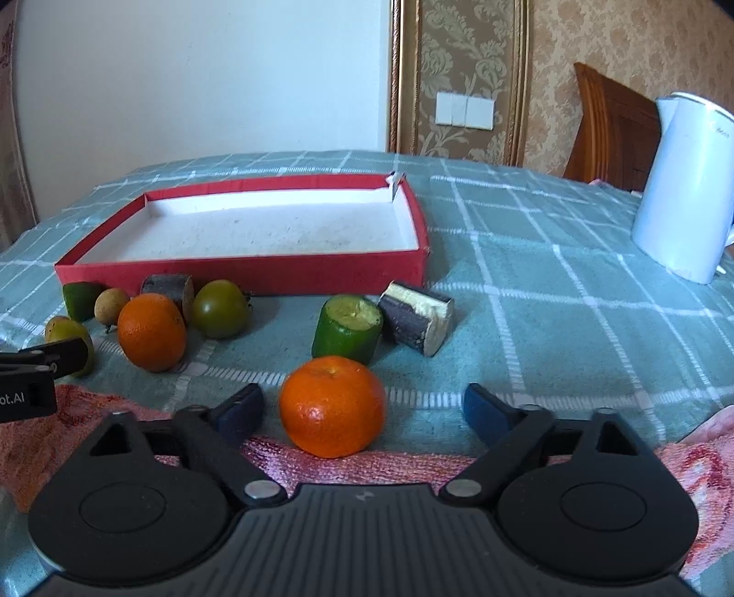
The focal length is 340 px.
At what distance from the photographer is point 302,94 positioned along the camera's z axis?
790 mm

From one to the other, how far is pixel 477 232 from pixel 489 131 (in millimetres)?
700

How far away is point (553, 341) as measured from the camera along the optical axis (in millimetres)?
198

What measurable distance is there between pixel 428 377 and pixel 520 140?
0.971 m

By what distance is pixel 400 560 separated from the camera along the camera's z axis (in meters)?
0.040

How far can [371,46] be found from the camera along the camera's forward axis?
73.4 cm

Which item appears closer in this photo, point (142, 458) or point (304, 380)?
point (142, 458)

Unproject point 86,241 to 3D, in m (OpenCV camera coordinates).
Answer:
(-0.272, -0.063, 0.252)

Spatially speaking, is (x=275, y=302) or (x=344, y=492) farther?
(x=275, y=302)

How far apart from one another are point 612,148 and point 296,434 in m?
1.222

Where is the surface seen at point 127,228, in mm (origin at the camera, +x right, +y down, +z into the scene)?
(-271, -88, 318)

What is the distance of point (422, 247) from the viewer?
0.233 m

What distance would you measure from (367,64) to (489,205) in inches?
25.71

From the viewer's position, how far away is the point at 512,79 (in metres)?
0.751

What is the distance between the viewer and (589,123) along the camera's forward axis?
2.577 ft

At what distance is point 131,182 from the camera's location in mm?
546

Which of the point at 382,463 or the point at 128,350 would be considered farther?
the point at 128,350
